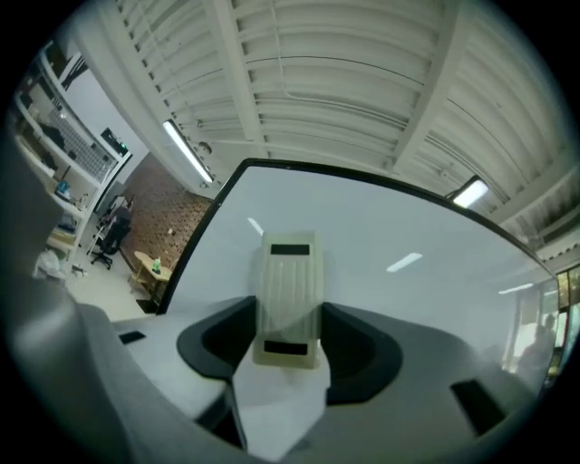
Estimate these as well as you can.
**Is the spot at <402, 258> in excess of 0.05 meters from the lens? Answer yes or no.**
Yes

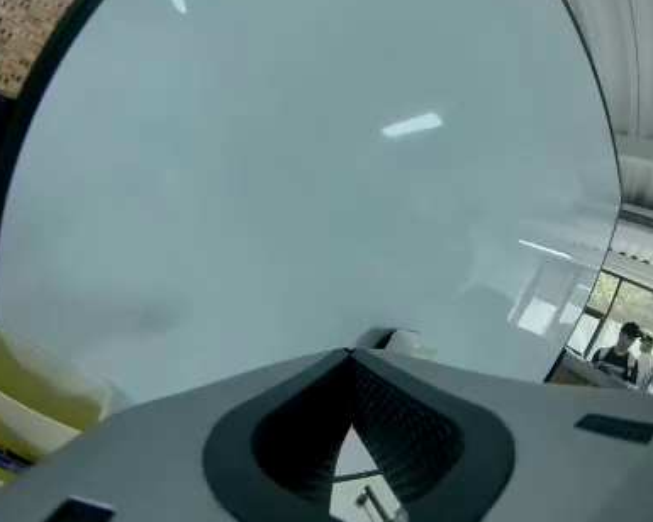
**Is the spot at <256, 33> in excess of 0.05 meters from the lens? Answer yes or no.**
Yes

